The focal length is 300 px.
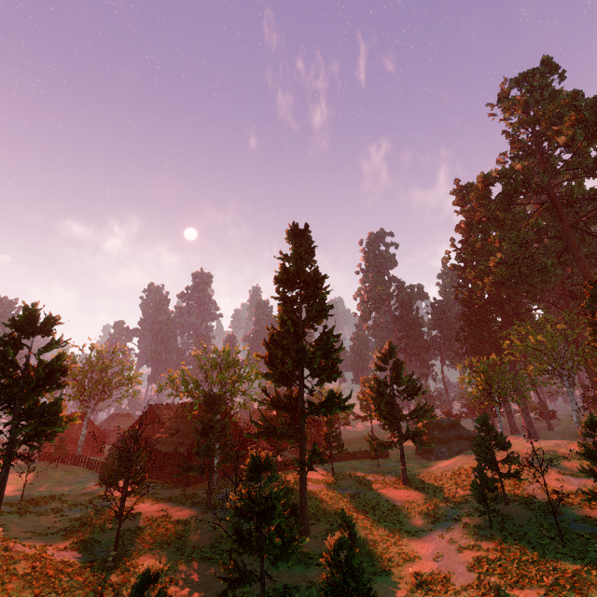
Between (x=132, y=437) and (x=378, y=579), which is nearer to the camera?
(x=378, y=579)

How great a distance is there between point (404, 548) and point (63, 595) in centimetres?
1836

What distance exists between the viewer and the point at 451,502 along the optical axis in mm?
24719

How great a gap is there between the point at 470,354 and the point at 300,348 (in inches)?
1824

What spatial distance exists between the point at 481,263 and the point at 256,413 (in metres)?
51.9

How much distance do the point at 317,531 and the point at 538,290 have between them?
140 ft

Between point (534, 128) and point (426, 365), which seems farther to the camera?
point (426, 365)

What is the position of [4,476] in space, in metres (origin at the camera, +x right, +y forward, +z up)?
(-14.80, 15.02, -8.94)

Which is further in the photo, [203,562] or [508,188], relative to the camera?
[508,188]

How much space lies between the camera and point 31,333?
1714cm

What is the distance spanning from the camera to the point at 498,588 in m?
12.8

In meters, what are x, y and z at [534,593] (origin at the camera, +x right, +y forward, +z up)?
(10.01, 12.64, -12.50)

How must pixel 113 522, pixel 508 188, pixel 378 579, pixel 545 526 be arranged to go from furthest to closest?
pixel 508 188 > pixel 113 522 > pixel 545 526 > pixel 378 579

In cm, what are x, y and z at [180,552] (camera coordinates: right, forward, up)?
(-692, 1750, -1490)

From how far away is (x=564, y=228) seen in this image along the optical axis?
1516 inches

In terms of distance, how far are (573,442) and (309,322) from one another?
121 ft

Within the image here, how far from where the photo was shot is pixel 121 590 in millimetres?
12859

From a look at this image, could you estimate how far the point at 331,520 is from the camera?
23.5 meters

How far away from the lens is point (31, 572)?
12.5 m

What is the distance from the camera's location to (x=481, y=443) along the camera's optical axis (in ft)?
75.4

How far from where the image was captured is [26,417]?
1538cm

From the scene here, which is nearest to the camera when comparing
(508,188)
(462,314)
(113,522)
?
(113,522)

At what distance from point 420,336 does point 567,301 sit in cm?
2925
